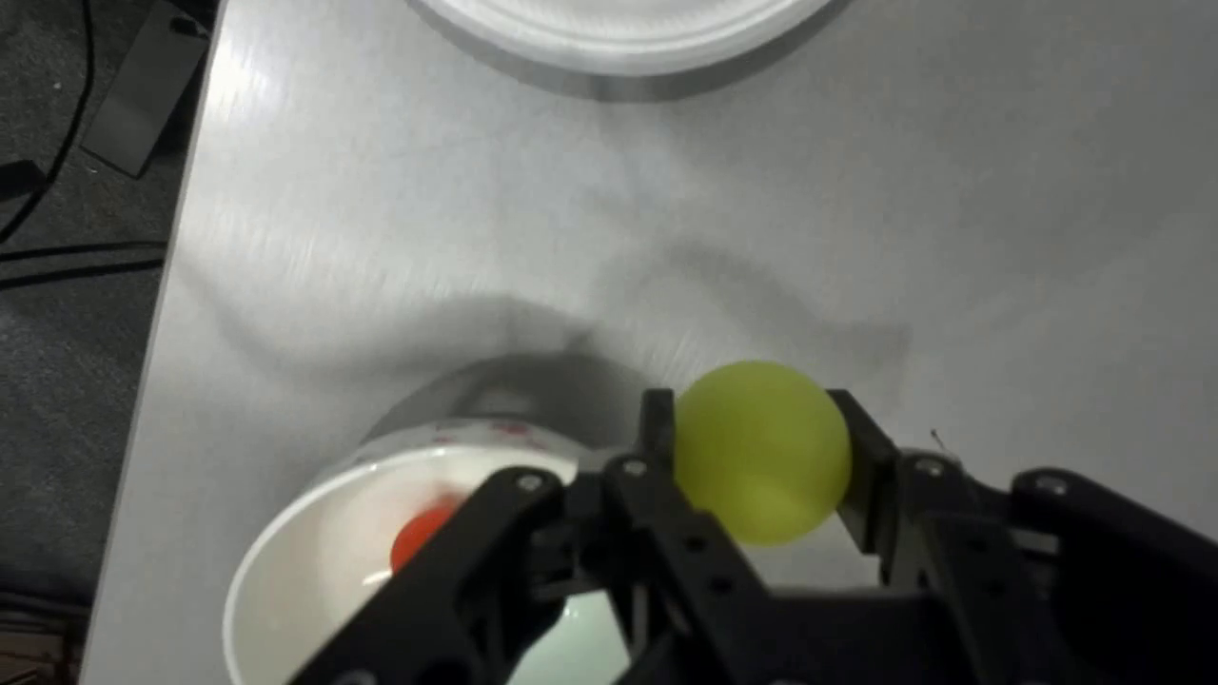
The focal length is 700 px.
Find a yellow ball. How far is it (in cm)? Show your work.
Pixel: (761, 466)
Opposite edges: (763, 362), (763, 546)
Size in the image = 546 - 362 = 184 px
True size ≈ 4.1 cm
Distance from the camera = focal length * true size / size in the image = 700 * 4.1 / 184 = 15.6 cm
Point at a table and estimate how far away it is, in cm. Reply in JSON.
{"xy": [1008, 182], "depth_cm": 30.6}
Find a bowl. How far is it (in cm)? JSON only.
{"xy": [303, 583], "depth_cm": 28.3}
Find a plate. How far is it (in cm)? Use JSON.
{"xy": [622, 55], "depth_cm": 23.7}
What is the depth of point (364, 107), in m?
0.252
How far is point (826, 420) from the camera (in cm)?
15.2
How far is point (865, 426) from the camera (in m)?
0.147
